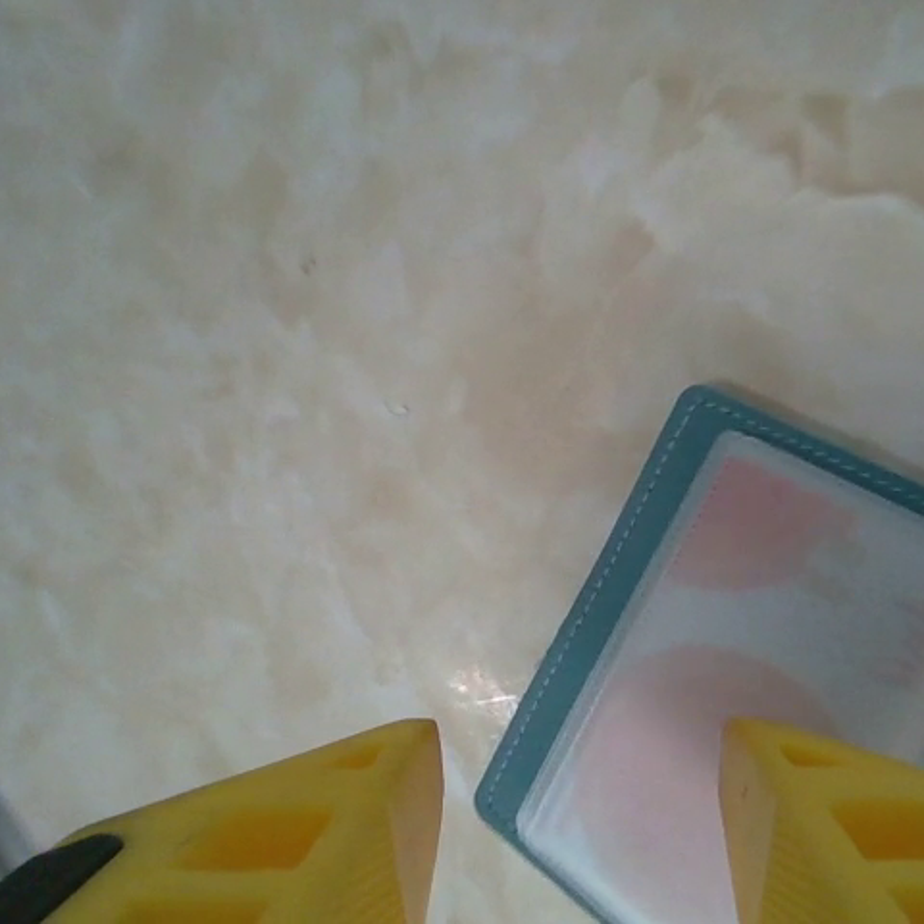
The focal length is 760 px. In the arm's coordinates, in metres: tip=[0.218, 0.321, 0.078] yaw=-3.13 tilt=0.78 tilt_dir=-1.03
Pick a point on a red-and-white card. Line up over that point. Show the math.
Red-and-white card: at (732, 636)
Going straight down, the gripper lands at: (718, 708)
Error right in the image ≈ 0.003 m
Error up in the image ≈ 0.014 m
Image right, in the arm's axes = (cos(yaw), sin(yaw)) = (cos(-3.13), sin(-3.13)) = (-1.000, -0.012)
Image up, in the arm's axes = (-sin(yaw), cos(yaw)) = (0.012, -1.000)
Move = error right · image right + error up · image up = 0.003 · (-1.000, -0.012) + 0.014 · (0.012, -1.000) = (-0.003, -0.014) m
Target = tip + move = (0.218, 0.321) + (-0.003, -0.014) = (0.215, 0.307) m
Length of the move = √((-0.003)² + (-0.014)²) = 0.014 m
Lined up already (within 0.02 m)? 0.014 < 0.02, so yes
